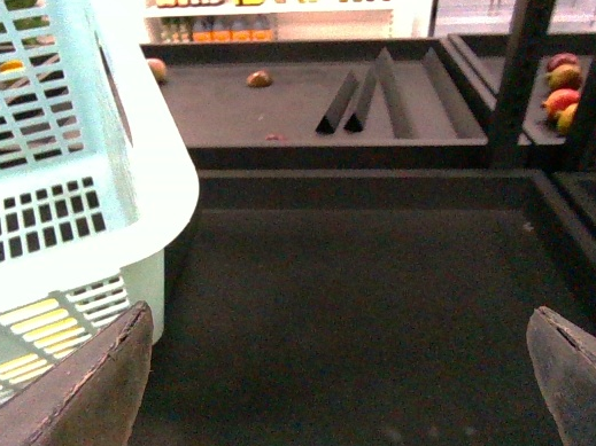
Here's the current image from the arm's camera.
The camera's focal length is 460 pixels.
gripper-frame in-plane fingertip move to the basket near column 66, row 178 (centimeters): left: 22.7, down: 10.8
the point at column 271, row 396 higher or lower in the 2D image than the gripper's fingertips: lower
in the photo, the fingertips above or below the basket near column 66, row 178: below
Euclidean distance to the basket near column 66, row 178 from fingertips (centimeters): 39.6
